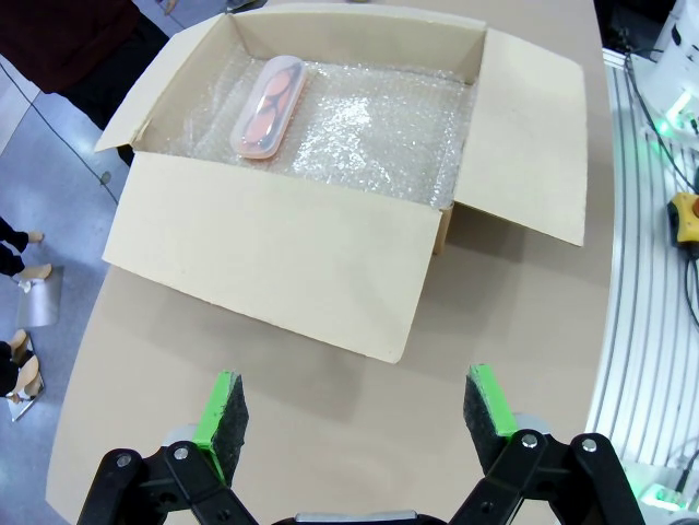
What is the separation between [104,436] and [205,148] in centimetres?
39.5

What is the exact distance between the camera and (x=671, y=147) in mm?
557

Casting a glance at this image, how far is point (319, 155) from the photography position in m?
0.461

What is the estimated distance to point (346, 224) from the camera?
0.329m

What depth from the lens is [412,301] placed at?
0.308 metres

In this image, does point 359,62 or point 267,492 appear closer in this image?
point 267,492

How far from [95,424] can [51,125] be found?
2.600 m

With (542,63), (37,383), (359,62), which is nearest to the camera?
(542,63)

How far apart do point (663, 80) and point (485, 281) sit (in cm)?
64.0

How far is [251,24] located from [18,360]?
1867 mm

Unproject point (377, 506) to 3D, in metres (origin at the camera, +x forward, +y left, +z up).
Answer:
(0.332, -0.027, -0.228)

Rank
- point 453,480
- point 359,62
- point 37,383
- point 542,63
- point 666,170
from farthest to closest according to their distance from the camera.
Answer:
1. point 37,383
2. point 666,170
3. point 359,62
4. point 542,63
5. point 453,480

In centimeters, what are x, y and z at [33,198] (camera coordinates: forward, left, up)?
(178.9, 187.1, 41.5)

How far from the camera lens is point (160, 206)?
37.5 centimetres

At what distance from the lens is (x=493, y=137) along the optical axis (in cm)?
32.4

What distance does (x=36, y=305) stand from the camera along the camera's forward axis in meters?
1.526

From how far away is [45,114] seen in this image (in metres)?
2.080

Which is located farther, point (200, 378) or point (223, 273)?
point (200, 378)

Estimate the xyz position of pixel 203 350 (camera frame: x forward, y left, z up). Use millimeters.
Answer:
(409, 160, -90)

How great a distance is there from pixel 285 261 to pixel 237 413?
22.0cm

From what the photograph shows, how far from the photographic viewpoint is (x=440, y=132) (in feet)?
1.454

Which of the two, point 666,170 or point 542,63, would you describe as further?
point 666,170

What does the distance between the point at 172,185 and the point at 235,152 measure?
129 mm
